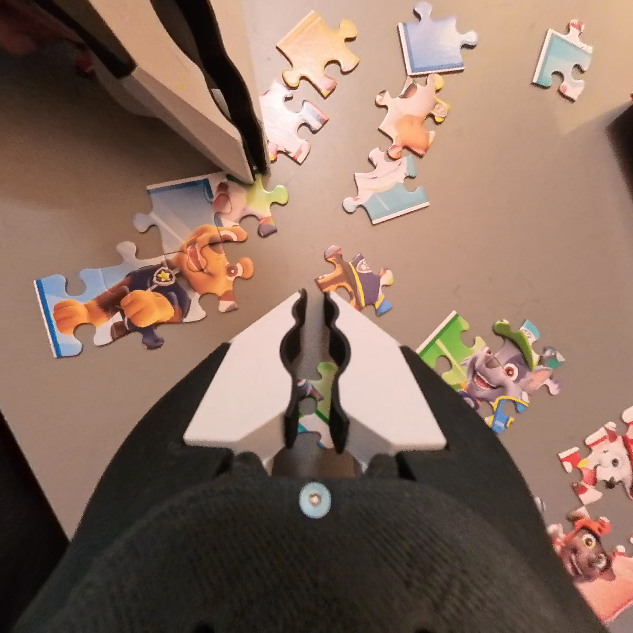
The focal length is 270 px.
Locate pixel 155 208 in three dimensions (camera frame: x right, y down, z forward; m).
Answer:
(-0.090, -0.060, 0.148)

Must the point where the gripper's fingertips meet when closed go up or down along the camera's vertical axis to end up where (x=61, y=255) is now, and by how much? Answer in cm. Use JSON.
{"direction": "up", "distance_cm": 1.8}

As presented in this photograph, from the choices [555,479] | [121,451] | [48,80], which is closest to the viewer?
[121,451]

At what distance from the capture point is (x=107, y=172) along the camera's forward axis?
146 mm

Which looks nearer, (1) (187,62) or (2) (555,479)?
(1) (187,62)

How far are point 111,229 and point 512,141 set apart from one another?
0.249 metres

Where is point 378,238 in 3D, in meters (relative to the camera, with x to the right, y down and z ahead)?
(0.038, -0.048, 0.163)

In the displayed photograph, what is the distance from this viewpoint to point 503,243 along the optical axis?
171mm

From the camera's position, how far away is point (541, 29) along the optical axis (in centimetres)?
17.3

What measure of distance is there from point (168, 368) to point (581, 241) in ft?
0.893

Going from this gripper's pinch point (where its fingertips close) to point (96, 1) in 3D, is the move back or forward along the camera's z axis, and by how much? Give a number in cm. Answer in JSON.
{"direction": "back", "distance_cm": 7.2}

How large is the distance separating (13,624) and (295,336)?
0.250m

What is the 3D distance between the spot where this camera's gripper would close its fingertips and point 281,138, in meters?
0.092

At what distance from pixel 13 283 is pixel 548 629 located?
227 millimetres

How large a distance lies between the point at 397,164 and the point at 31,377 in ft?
0.780

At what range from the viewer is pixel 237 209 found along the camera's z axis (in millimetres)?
153

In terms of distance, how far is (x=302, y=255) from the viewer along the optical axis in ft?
0.518

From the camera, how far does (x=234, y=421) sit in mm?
68

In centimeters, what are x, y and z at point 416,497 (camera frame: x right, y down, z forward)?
(1.9, 3.4, 5.0)

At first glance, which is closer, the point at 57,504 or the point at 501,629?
the point at 501,629

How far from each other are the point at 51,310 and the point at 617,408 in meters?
0.354

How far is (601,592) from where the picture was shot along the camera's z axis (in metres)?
0.177

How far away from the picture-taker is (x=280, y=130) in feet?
0.511

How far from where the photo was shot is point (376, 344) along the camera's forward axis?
0.311 ft

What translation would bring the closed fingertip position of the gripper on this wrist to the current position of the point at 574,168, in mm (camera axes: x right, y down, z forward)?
(171, -83, 23)

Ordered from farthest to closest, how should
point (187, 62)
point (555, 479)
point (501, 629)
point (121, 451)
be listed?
point (555, 479) → point (187, 62) → point (121, 451) → point (501, 629)

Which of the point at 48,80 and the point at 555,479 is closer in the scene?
the point at 48,80
